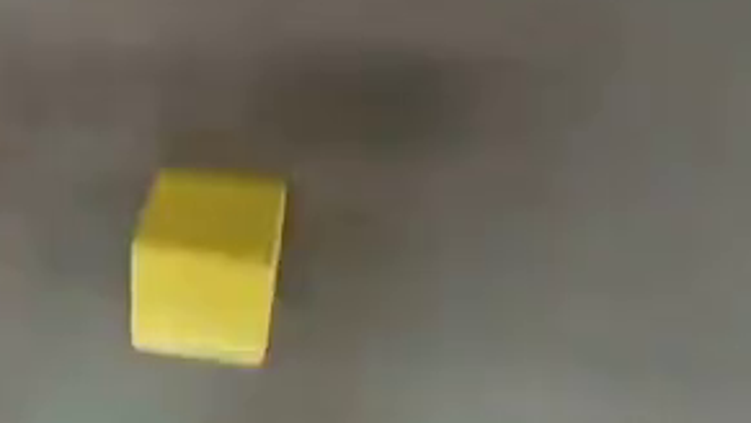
Find the true width of the yellow cube. I need it in inches. Write numbers in words. Two inches
